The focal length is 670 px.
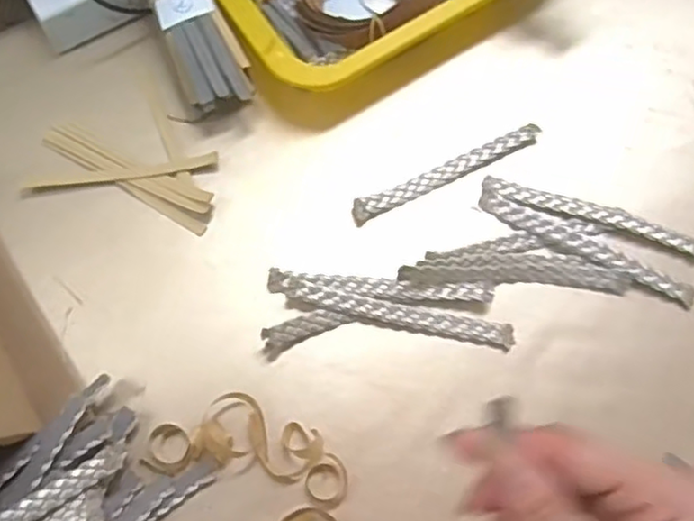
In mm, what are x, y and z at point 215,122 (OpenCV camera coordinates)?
(-91, -96, 452)

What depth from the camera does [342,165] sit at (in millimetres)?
446

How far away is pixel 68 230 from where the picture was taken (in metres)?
0.42

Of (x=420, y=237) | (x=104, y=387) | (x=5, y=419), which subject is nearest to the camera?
(x=5, y=419)

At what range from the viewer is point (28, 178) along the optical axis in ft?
1.39

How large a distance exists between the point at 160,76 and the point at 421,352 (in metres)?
0.26

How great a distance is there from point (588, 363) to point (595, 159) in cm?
13.7

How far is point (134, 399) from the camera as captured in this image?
389 millimetres

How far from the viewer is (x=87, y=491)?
0.35 metres

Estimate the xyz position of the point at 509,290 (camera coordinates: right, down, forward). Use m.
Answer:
(0.097, 0.018, 0.422)

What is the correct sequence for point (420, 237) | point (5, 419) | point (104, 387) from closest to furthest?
point (5, 419) → point (104, 387) → point (420, 237)

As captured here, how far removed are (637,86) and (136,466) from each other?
0.41 metres

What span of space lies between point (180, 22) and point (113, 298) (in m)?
0.19

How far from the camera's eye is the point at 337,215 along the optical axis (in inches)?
17.12

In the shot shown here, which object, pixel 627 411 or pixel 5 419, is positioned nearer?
pixel 5 419

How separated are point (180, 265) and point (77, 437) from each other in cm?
11.8

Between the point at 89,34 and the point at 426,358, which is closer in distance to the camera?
the point at 426,358

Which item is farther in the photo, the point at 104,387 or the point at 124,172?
the point at 124,172

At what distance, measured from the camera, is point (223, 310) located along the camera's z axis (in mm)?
409

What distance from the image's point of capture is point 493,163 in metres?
0.45

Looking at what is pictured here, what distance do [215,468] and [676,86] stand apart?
1.295ft

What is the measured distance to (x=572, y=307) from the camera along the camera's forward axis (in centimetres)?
42.2

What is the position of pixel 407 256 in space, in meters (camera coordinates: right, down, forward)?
(0.036, -0.003, 0.425)
